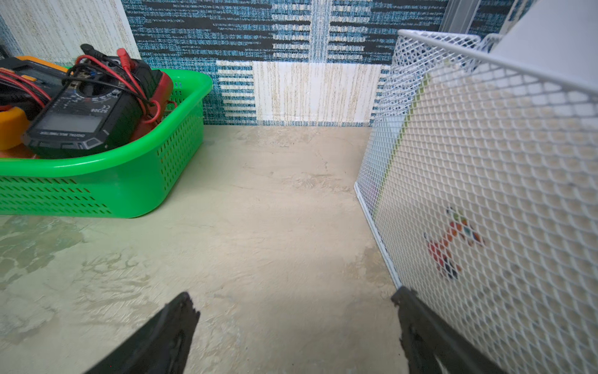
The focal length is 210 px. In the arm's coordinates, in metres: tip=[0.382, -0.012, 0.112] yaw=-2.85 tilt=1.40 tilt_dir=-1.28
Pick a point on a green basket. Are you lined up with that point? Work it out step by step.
Green basket: pixel (119, 182)
Spot straight below the gripper: below the image
Gap right in the image ≈ -0.172 m
Gap up in the image ≈ 0.119 m
Image right, in the arm's axes = (cos(yaw), sin(yaw)) = (cos(-2.85), sin(-2.85)) = (-0.958, -0.287)
Image up, in the arm's axes = (-sin(yaw), cos(yaw)) = (0.287, -0.958)
Move = gap right × image right + gap up × image up = -0.172 × (-0.958, -0.287) + 0.119 × (0.287, -0.958) = (0.199, -0.065) m
Goal = tip + move = (0.382, -0.012) + (0.199, -0.065) = (0.581, -0.077) m
Length of the move = √(0.199² + (-0.065)²) = 0.209 m
Lined up (within 0.02 m)? 0.209 ≥ 0.02, so no
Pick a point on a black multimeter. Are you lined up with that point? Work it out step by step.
Black multimeter: pixel (88, 121)
Spot straight below the gripper: below the image
Gap right in the image ≈ -0.183 m
Gap up in the image ≈ 0.130 m
Image right, in the arm's axes = (cos(yaw), sin(yaw)) = (cos(-2.85), sin(-2.85)) = (-0.958, -0.287)
Image up, in the arm's axes = (-sin(yaw), cos(yaw)) = (0.287, -0.958)
Move = gap right × image right + gap up × image up = -0.183 × (-0.958, -0.287) + 0.130 × (0.287, -0.958) = (0.213, -0.072) m
Goal = tip + move = (0.382, -0.012) + (0.213, -0.072) = (0.595, -0.084) m
Length of the move = √(0.213² + (-0.072)²) = 0.225 m
Lined up (within 0.02 m)? 0.225 ≥ 0.02, so no
